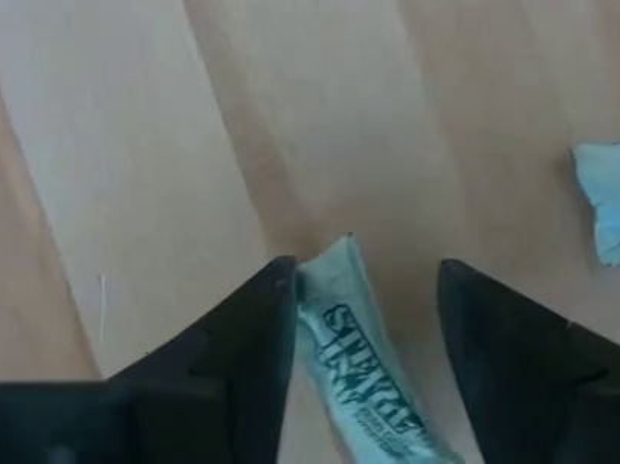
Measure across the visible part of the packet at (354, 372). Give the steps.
Real size ≈ 1.9 cm
Opposite edges: (318, 390), (395, 353)
Apparent size = √((395 − 318)² + (390 − 353)²) = 85 px
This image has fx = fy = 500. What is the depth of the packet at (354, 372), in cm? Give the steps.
Depth = focal length × real size / apparent size = 500 × 1.9 / 85 = 11.2 cm
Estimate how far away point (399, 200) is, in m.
0.11
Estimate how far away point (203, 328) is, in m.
0.07
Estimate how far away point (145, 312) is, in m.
0.11
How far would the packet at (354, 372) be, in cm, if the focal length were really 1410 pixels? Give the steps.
Depth = focal length × real size / apparent size = 1410 × 1.9 / 85 = 31.5 cm
